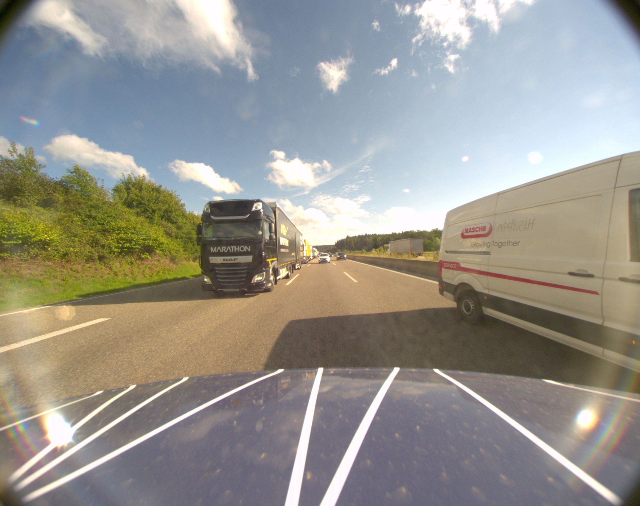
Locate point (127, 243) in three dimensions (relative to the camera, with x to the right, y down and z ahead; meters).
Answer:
(-15.06, -0.95, 17.45)

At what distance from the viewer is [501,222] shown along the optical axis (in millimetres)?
3762

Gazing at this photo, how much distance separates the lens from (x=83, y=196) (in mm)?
19036

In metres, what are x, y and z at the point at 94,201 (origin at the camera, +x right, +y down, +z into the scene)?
(-20.25, -4.80, 20.10)

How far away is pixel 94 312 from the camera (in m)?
7.14

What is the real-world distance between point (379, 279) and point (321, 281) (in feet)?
11.3

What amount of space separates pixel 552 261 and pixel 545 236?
0.45m

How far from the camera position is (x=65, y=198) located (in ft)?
60.1

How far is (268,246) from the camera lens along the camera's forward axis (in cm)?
880

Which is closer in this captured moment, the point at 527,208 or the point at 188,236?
the point at 527,208

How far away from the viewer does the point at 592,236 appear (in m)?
2.54

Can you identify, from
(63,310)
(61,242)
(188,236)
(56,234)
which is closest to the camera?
(63,310)

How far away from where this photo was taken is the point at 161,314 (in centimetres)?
667

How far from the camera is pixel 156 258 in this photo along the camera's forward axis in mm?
21399

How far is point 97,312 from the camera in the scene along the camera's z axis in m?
7.19

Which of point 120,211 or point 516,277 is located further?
point 120,211

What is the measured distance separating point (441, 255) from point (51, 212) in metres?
25.7

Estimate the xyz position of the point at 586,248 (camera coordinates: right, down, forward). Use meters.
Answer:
(3.08, -0.08, 2.61)

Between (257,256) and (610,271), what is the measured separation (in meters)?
7.85

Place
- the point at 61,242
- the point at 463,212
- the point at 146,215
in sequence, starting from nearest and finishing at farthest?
the point at 463,212 → the point at 61,242 → the point at 146,215

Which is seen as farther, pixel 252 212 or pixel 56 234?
pixel 56 234

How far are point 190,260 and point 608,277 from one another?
30267 mm

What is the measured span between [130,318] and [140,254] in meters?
16.8
